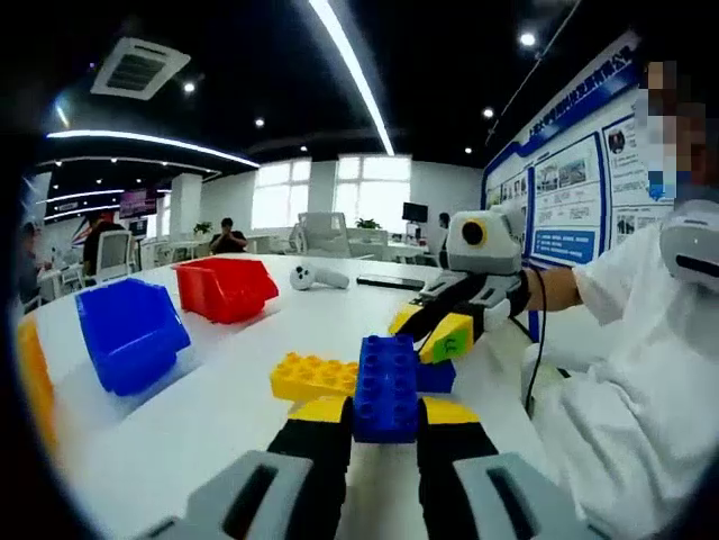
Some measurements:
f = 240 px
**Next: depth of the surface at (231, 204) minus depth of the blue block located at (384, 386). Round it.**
The surface at (231, 204) sits 4.66 m further back.

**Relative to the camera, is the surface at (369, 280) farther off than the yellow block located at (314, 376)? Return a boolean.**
true

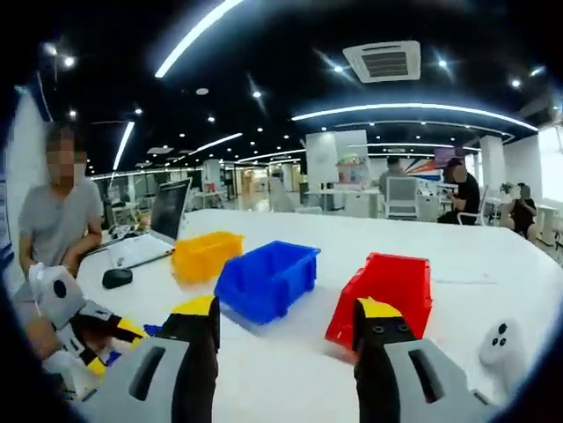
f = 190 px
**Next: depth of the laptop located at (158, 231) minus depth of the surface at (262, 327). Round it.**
The laptop located at (158, 231) sits 0.40 m further back.

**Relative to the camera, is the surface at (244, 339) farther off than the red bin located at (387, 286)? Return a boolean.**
false

